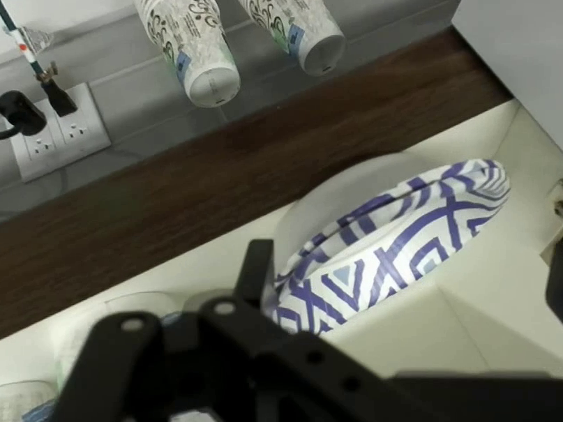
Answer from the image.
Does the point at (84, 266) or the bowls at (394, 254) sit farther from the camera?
the bowls at (394, 254)
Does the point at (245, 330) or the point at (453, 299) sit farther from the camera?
the point at (453, 299)
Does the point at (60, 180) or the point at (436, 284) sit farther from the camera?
the point at (60, 180)
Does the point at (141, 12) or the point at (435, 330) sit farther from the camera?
the point at (141, 12)
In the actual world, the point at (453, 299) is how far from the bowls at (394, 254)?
approximately 202 mm
